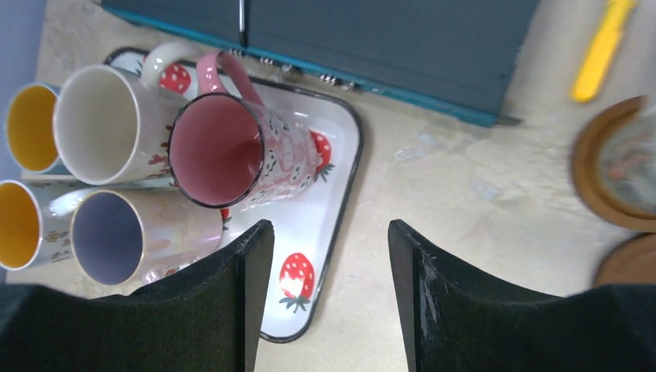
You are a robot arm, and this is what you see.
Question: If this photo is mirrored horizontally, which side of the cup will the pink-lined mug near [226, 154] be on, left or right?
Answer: left

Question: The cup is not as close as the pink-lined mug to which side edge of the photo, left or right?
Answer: right

